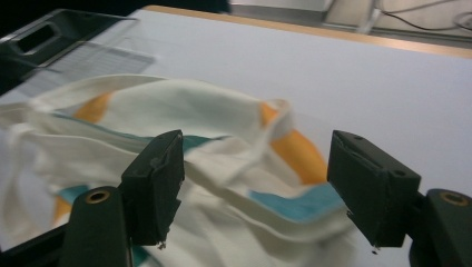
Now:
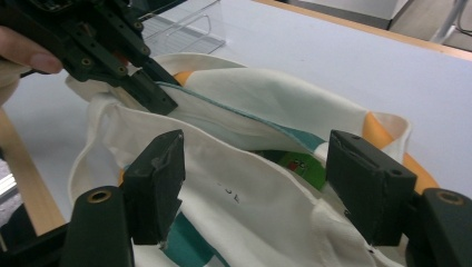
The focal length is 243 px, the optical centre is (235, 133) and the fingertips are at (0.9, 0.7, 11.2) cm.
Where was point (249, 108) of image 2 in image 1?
[169, 116]
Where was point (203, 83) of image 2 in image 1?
[123, 101]
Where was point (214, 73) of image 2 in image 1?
[132, 91]
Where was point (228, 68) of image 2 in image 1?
[145, 83]
